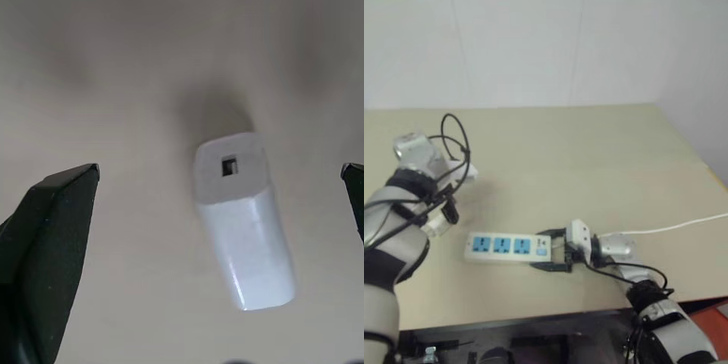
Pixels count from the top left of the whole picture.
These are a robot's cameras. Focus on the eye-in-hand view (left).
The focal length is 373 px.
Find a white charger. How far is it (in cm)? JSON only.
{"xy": [243, 223], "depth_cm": 10.2}
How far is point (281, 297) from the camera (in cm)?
11.3
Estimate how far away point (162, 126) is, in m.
0.124
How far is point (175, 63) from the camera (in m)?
0.113
